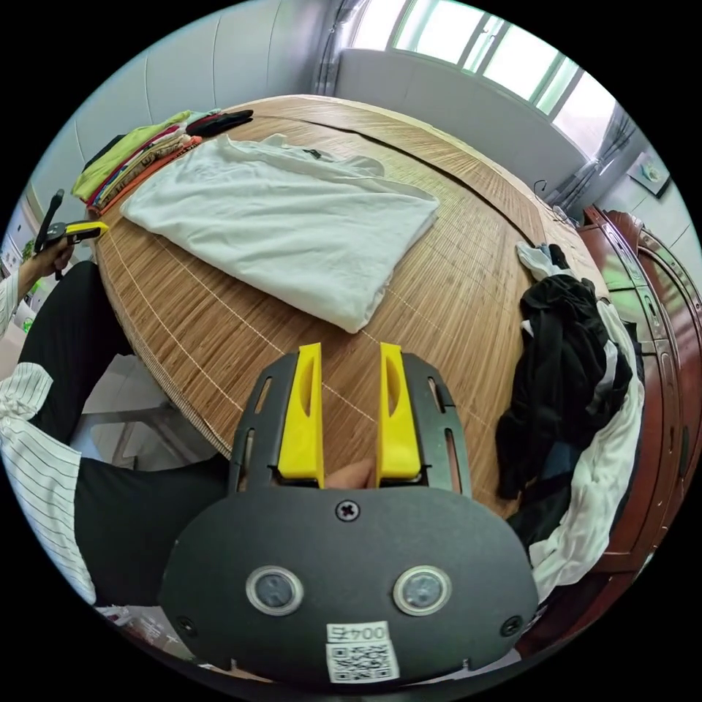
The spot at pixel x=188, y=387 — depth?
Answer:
17.3 cm from the camera.
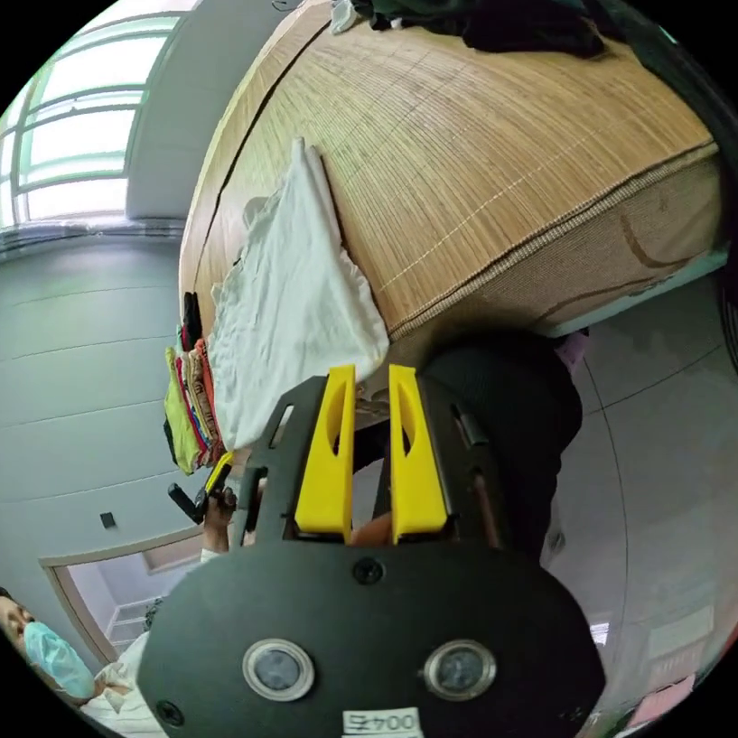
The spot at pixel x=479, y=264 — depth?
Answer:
15.0 cm from the camera.
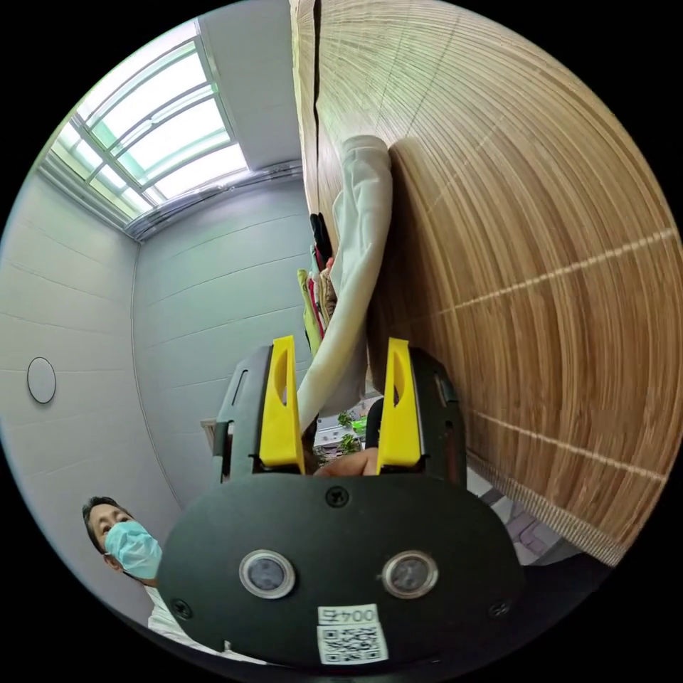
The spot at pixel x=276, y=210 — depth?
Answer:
198.4 cm from the camera.
